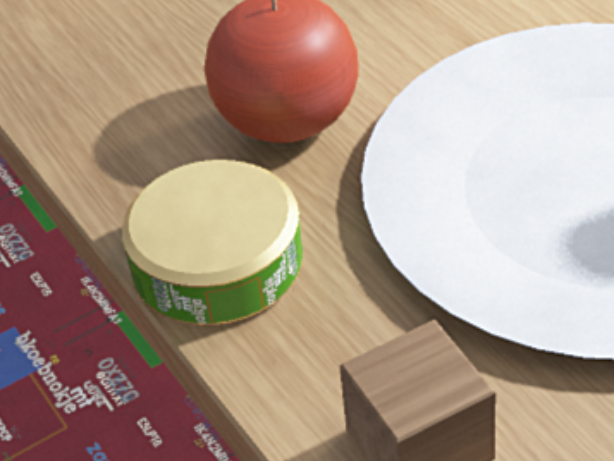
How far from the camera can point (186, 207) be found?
69.9 centimetres

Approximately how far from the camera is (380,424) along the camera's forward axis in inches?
23.11

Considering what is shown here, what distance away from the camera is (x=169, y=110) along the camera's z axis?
2.645 ft

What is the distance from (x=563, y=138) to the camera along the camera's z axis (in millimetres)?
757

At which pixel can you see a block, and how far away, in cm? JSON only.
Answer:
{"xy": [418, 411], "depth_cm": 58.6}

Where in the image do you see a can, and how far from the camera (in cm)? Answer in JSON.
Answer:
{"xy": [214, 241], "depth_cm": 68.1}

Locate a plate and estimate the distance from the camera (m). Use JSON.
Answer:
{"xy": [611, 191], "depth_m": 0.726}

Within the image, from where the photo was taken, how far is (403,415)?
58.6 centimetres
